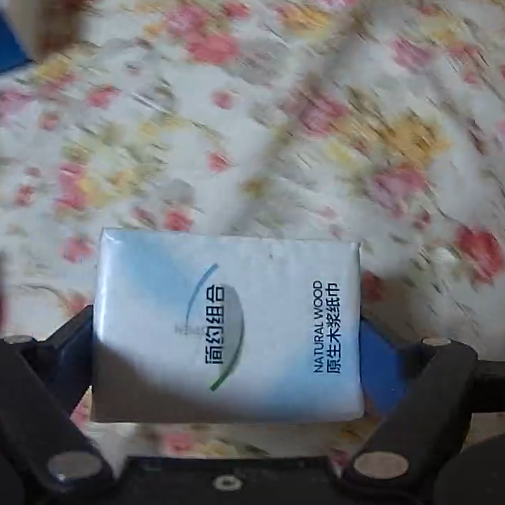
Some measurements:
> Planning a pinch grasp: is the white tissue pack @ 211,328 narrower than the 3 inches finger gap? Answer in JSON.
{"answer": true}
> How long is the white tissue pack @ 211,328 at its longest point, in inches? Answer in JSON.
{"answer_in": 2.4}
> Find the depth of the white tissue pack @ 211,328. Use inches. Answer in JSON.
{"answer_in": 4.4}
